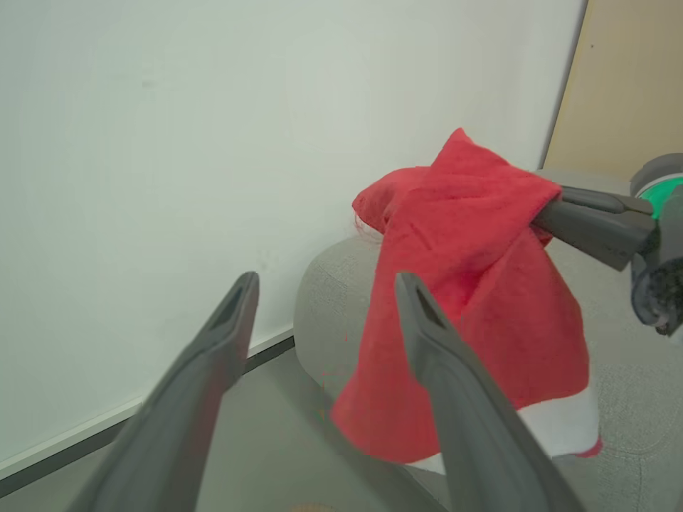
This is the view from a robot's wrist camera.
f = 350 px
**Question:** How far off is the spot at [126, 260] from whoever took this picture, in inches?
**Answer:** Approximately 20.3 in.

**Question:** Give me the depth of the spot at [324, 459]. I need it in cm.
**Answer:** That's 60.5 cm.

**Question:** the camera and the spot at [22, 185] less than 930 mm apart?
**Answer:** Yep

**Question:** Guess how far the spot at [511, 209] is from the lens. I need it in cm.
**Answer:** 17.7 cm, roughly.

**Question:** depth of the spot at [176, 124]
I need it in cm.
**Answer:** Depth: 49.9 cm.

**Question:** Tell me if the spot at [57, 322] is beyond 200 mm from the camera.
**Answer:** Yep

